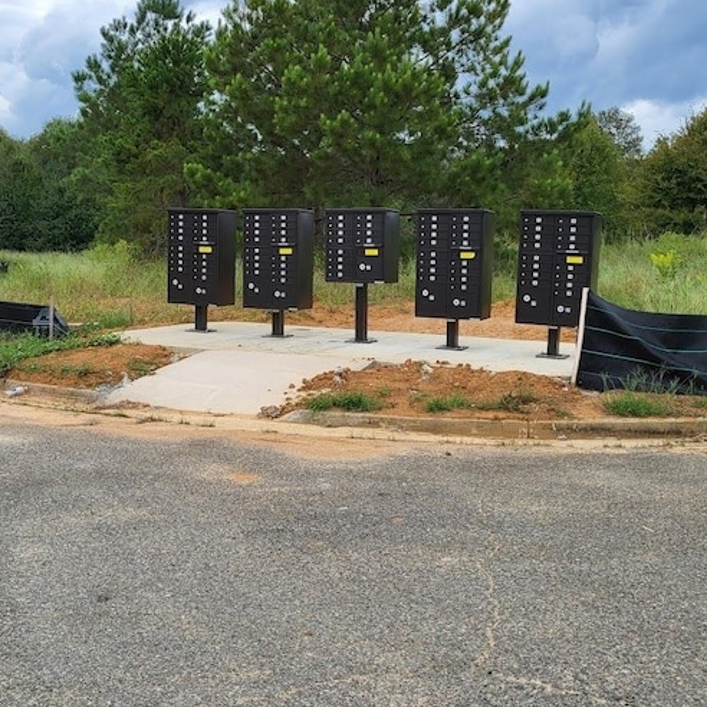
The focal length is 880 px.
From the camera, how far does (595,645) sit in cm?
367

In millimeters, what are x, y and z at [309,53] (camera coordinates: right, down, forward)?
(-1084, -7408, 21633)

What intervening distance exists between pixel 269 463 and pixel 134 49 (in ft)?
142

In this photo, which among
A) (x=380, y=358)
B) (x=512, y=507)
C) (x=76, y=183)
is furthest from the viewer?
(x=76, y=183)

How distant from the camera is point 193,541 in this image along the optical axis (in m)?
4.89

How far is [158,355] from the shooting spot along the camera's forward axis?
11.2 metres

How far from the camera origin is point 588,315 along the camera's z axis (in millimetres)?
9391

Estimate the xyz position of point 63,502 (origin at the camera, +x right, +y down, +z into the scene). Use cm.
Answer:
(-187, 96, 565)

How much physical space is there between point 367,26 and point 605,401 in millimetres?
16629

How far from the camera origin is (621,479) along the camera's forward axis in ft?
21.4

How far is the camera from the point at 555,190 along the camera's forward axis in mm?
21482

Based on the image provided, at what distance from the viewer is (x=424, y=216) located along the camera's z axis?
11.9 meters

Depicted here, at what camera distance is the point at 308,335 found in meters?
13.6

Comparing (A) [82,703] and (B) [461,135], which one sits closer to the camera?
(A) [82,703]

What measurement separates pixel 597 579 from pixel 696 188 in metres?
28.1

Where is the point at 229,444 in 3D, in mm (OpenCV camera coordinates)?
(-1067, 782, 7547)

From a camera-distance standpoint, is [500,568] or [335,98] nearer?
[500,568]

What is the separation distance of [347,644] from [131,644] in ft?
2.87

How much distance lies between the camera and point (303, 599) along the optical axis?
160 inches

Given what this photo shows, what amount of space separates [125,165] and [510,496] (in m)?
24.4

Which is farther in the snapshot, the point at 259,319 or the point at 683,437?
the point at 259,319

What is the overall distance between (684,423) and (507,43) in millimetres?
17133

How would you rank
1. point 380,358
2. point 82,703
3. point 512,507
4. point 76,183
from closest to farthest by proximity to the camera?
1. point 82,703
2. point 512,507
3. point 380,358
4. point 76,183
